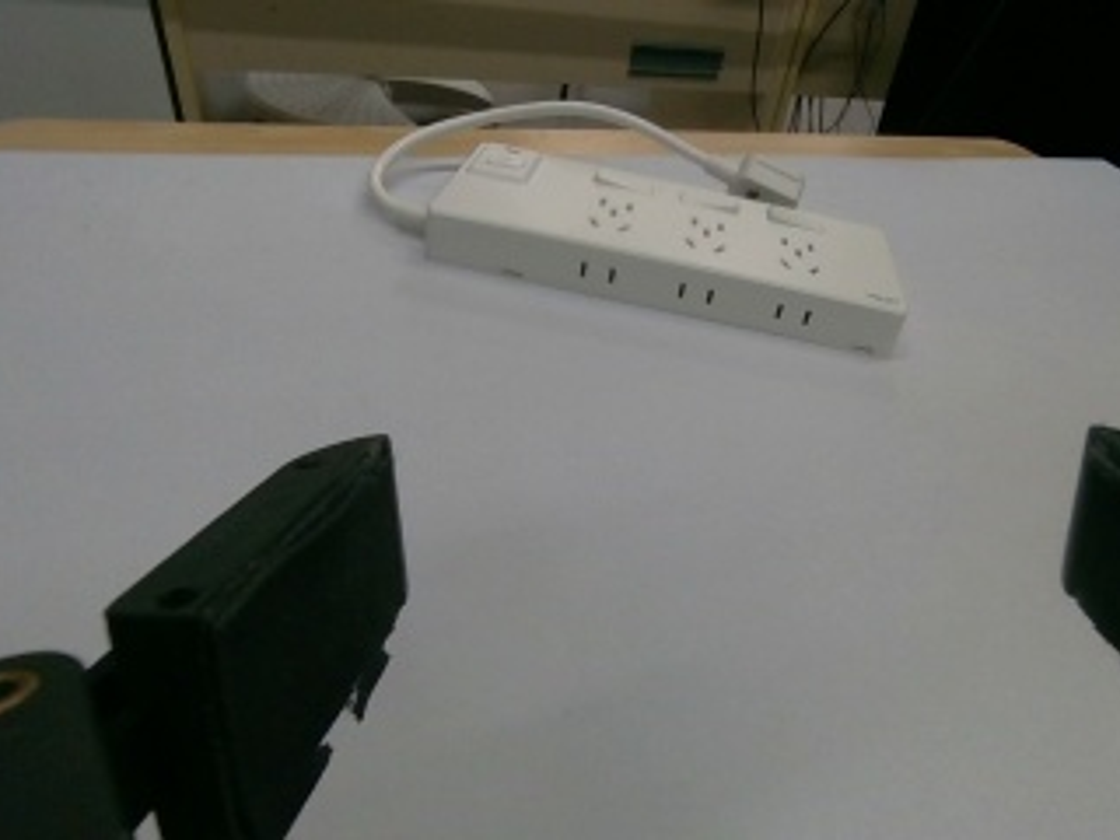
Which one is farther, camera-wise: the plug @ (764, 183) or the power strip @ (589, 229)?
plug

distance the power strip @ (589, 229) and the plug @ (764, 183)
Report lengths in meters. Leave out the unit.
0.116

